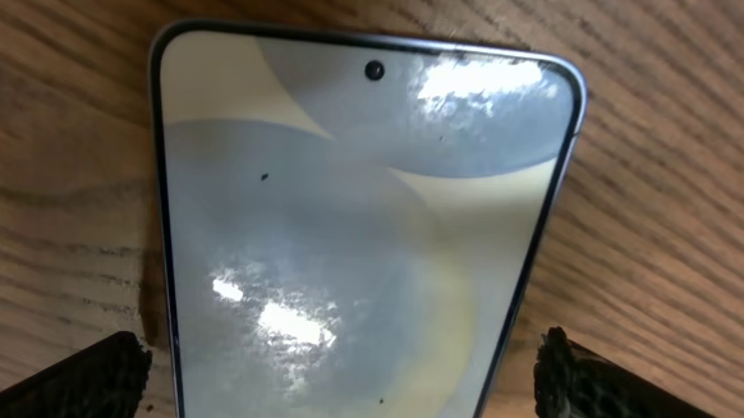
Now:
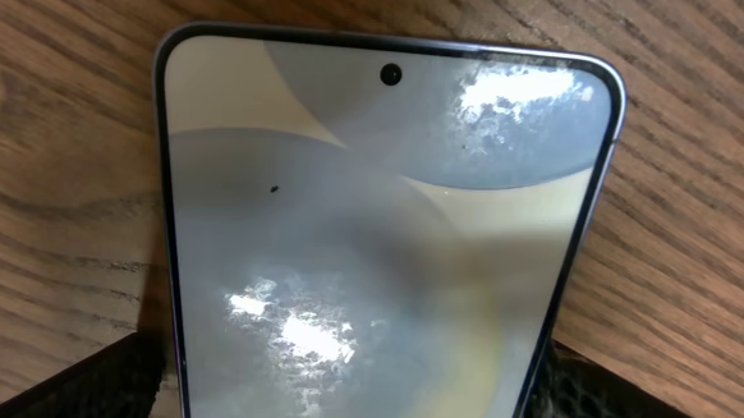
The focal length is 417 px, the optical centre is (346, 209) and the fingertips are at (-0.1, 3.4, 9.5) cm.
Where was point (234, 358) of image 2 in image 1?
[225, 336]
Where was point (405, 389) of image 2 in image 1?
[386, 363]
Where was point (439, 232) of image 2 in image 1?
[417, 216]
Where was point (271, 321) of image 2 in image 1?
[260, 301]
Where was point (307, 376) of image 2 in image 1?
[294, 352]
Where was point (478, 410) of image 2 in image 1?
[451, 378]
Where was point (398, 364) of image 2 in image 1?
[379, 340]
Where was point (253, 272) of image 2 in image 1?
[244, 256]
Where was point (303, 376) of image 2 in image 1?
[290, 352]
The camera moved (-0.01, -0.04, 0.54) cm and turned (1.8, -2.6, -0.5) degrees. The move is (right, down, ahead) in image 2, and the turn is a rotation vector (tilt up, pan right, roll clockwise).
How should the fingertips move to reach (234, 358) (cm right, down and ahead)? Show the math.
Same point in image 1: (225, 336)
Lens distortion: small
With the camera's turn undone = (225, 336) rotated by (-1.8, 2.6, 0.5) degrees = (243, 348)
Disparity in y = 348 − 358 = -10 px
Pixels from centre = 348 − 209 = 139 px
Depth = (focal length × move down − pixels from centre × move ahead) ÷ disparity = (417 × (-0.04) − 139 × 0.54) ÷ (-10) = (-16.68 − 75.06) ÷ (-10) = -91.74 ÷ (-10) = 9.2 cm
Right of the camera = (x − centre x) × depth ÷ focal length = (234 − 346) × 9.2 ÷ 417 = -2.5 cm
Down from the camera = (y − centre y) × depth ÷ focal length = (358 − 209) × 9.2 ÷ 417 = 3.3 cm
Offset = (right, down, depth) − fingertips = (-2.5, 3.3, 9.2) − (-0.1, 3.4, 9.5) = (-2.4, -0.1, -0.3) cm
Would the fingertips close on that exact spot? maybe
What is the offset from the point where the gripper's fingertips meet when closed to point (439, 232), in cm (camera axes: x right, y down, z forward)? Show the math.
Same point in image 1: (417, 216)
Lens distortion: small
With the camera's turn undone = (417, 216) rotated by (-1.8, 2.6, 0.5) degrees = (437, 230)
Disparity in x = 437 − 439 = -2 px, too small to triangulate
Estimated depth ≈ 7.6 cm
Right of the camera = (x − centre x) × depth ÷ focal length = (439 − 346) × 7.6 ÷ 417 = 1.7 cm
Down from the camera = (y − centre y) × depth ÷ focal length = (232 − 209) × 7.6 ÷ 417 = 0.4 cm
Offset = (right, down, depth) − fingertips = (1.7, 0.4, 7.6) − (-0.1, 3.4, 9.5) = (1.8, -3.0, -1.9) cm
Would the fingertips close on that exact spot? no
